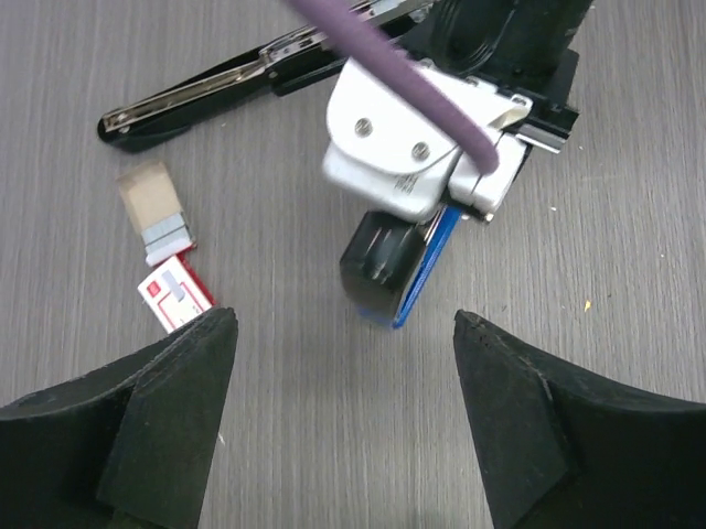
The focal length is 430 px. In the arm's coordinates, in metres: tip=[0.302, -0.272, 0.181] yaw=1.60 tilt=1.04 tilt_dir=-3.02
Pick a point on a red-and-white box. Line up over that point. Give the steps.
Red-and-white box: at (172, 291)
Spot straight below the gripper: (383, 327)
Gap right in the image ≈ -0.154 m
Gap up in the image ≈ 0.027 m
Image right, in the arm's axes = (cos(yaw), sin(yaw)) = (cos(1.60), sin(1.60)) = (-0.029, 1.000)
Image up, in the arm's axes = (-sin(yaw), cos(yaw)) = (-1.000, -0.029)
Move = gap right · image right + gap up · image up = -0.154 · (-0.029, 1.000) + 0.027 · (-1.000, -0.029) = (-0.023, -0.155) m
Target = tip + move = (0.302, -0.272) + (-0.023, -0.155) = (0.279, -0.427) m
Distance to move = √((-0.023)² + (-0.155)²) = 0.157 m
Lined up already (within 0.02 m)? 0.157 ≥ 0.02, so no
